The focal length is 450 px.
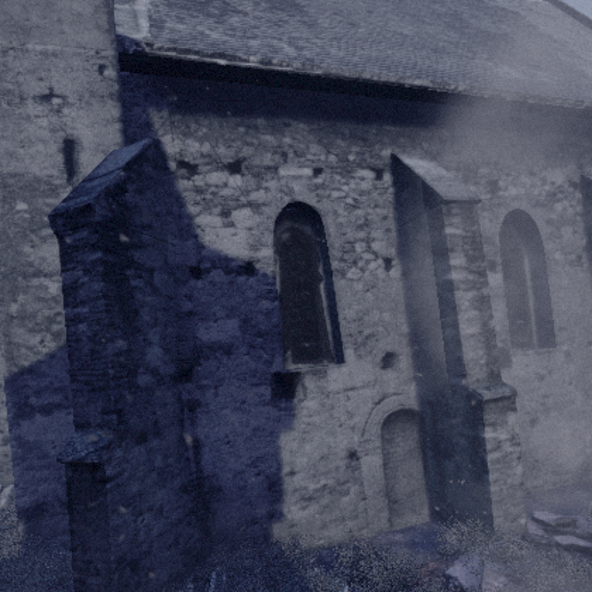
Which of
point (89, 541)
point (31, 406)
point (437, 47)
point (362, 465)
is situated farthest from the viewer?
point (437, 47)

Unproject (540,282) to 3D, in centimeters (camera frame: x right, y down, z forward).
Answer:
(481, -22, 881)

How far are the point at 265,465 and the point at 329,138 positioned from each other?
526 centimetres

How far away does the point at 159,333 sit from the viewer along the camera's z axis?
6.05 meters

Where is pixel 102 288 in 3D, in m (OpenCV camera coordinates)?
(-2.19, -0.05, 5.24)

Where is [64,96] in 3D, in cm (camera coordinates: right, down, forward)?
(-422, -357, 895)

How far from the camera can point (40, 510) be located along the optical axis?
7509 mm

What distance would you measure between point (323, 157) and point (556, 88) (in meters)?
5.76

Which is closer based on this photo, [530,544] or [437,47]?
[530,544]

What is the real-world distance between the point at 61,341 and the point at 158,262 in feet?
10.7

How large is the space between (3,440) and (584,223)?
1419 cm

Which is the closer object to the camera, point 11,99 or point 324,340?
point 324,340

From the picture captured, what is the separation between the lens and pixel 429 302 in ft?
23.3

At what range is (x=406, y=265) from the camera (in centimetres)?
767

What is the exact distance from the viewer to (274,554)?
19.4 feet

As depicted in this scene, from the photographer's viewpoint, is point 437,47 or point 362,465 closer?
point 362,465

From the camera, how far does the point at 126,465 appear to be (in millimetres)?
5049

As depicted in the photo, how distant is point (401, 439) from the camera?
7.20 metres

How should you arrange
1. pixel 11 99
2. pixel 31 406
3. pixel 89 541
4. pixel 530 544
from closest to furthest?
pixel 89 541 < pixel 530 544 < pixel 31 406 < pixel 11 99

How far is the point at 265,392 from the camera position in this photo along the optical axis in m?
6.67

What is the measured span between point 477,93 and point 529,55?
175 inches

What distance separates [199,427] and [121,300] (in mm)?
2105

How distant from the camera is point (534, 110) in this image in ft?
29.2
